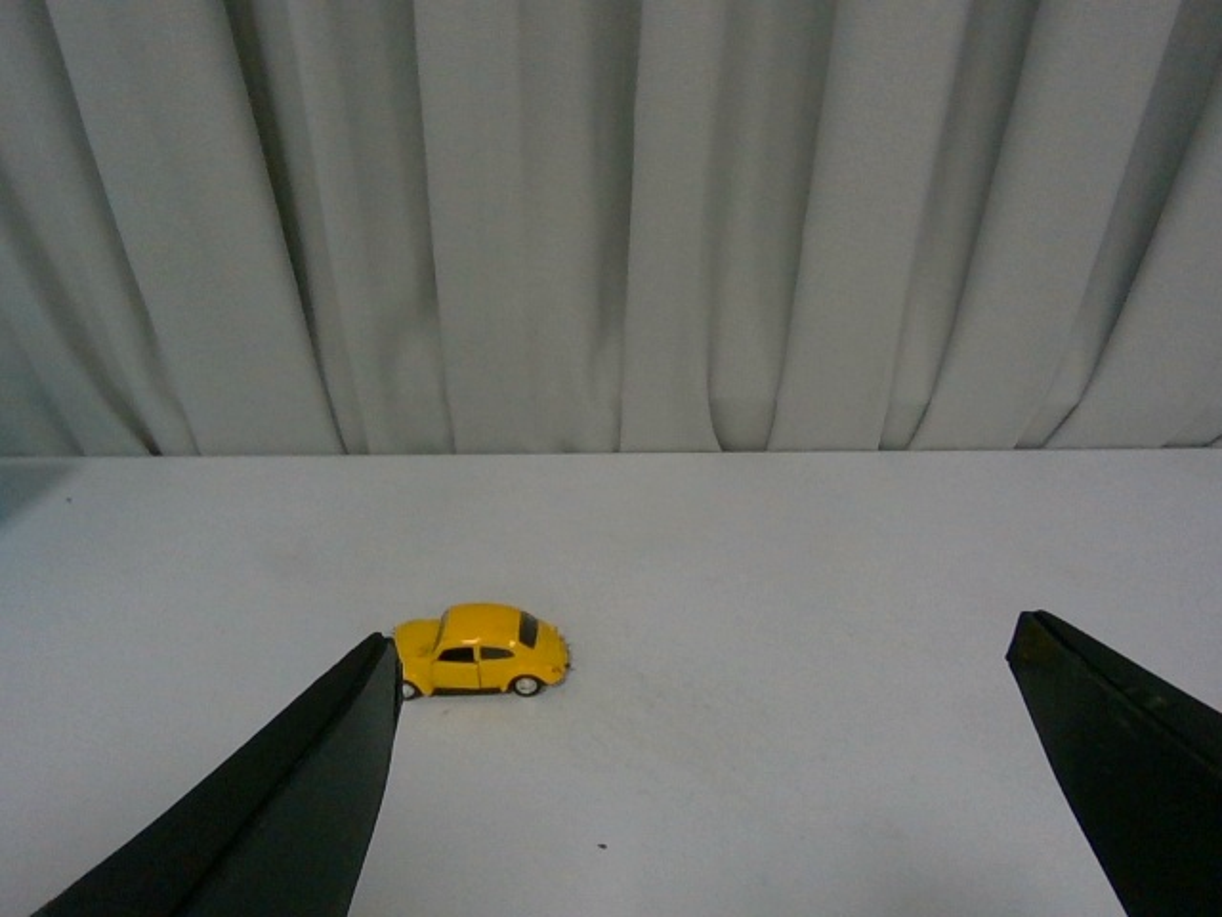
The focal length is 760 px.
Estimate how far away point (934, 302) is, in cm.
58.7
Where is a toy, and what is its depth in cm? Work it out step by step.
Location: (485, 648)
Opposite edges: (480, 604), (481, 692)
Size in the image = sqrt((481 - 480)^2 + (692 - 604)^2) = 88 px
Real size: about 4.7 cm
Distance = focal length * real size / size in the image = 760 * 4.7 / 88 = 40.6 cm
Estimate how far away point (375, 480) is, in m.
0.662
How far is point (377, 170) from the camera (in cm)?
52.8
